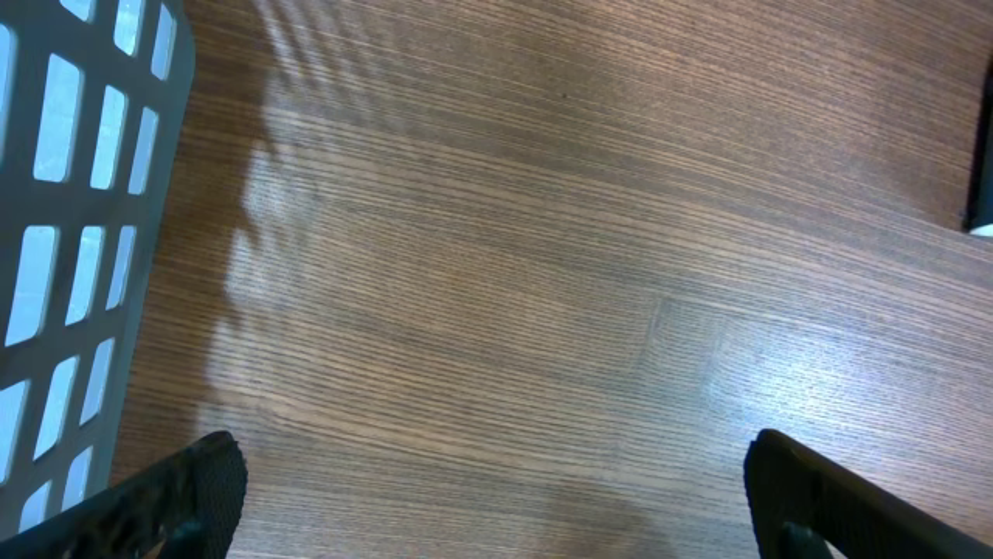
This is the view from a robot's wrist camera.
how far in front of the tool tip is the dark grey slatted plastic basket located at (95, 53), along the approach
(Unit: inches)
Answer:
~2.9 inches
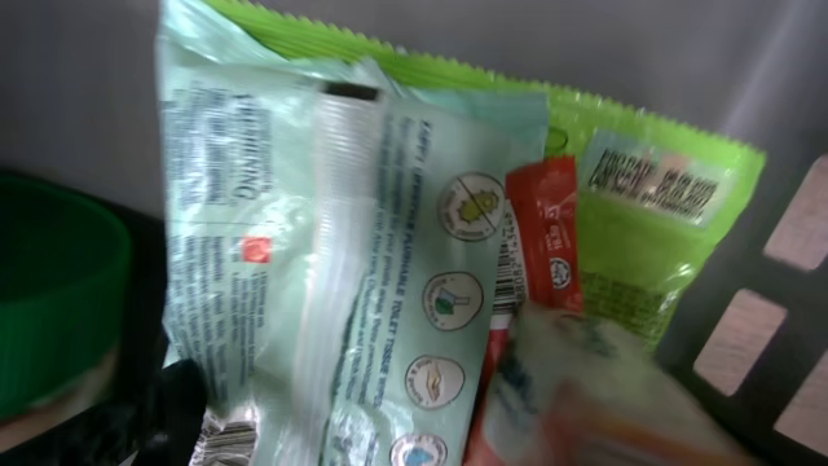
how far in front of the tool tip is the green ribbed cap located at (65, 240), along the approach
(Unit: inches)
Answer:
~0.8 inches
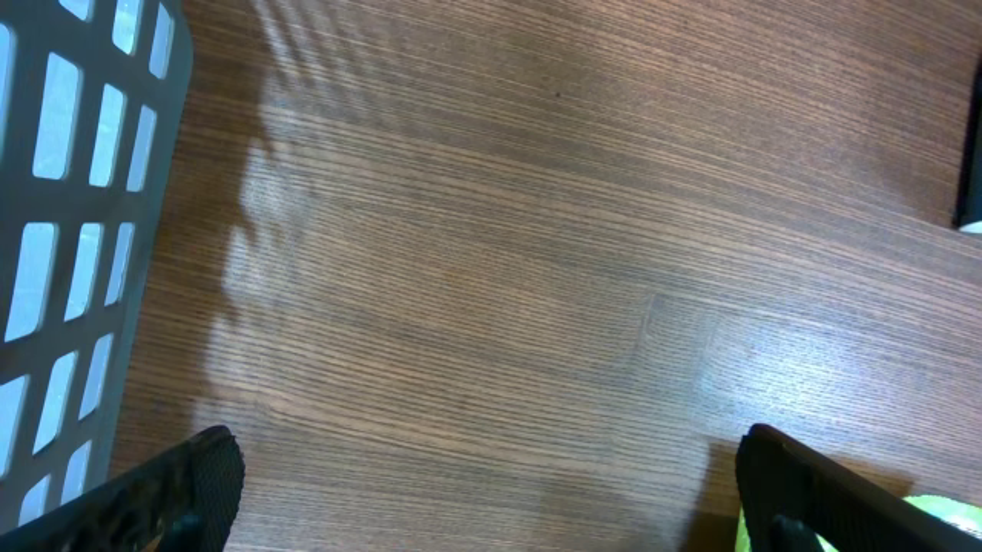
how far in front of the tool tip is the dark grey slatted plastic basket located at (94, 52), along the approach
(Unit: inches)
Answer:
~3.1 inches
